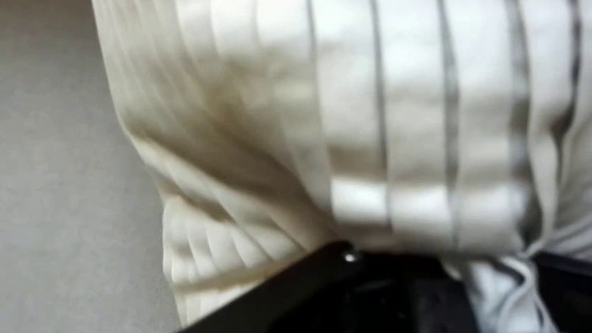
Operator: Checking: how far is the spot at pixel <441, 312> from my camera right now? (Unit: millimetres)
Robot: Approximately 92 mm
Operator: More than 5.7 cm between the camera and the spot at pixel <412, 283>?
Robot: Yes
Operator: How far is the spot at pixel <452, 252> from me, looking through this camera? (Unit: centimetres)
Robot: Approximately 11.7 cm
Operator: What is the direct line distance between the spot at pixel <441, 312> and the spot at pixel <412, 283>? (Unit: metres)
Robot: Approximately 0.014 m
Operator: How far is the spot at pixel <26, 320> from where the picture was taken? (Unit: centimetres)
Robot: Approximately 40.7 cm
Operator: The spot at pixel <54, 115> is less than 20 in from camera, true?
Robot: Yes
